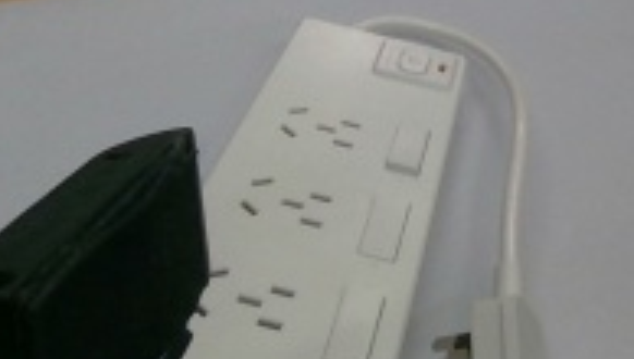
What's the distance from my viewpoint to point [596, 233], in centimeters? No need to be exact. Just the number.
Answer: 30
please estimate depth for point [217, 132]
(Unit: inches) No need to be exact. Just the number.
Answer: 13
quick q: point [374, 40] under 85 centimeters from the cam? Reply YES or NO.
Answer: YES.
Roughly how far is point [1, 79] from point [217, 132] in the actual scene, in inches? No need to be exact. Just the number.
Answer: 4
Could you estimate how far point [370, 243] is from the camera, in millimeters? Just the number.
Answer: 262
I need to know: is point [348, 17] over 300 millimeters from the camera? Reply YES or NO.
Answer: YES.
